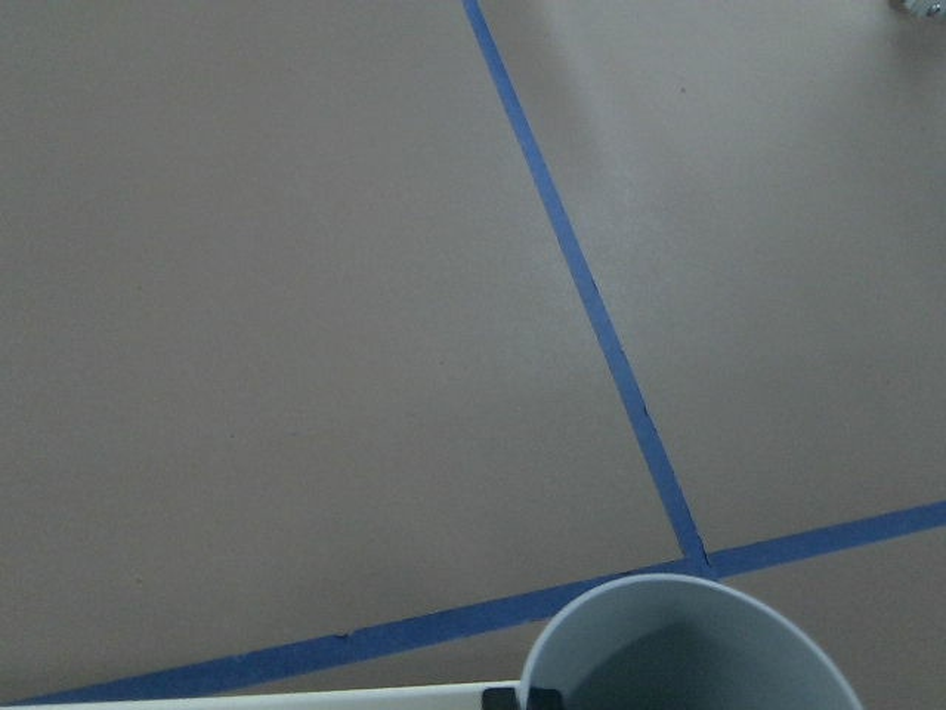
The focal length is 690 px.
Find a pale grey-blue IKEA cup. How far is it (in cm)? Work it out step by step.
Position in the image: (648, 642)
Edges: (535, 641), (813, 641)
Apparent size = 813 − 535 = 278 px
Actual size ≈ 7.2 cm
Depth = focal length × actual size ÷ apparent size = 690 × 7.2 ÷ 278 = 17.9 cm
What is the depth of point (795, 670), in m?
0.180
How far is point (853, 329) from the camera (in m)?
0.346
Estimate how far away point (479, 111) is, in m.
0.388
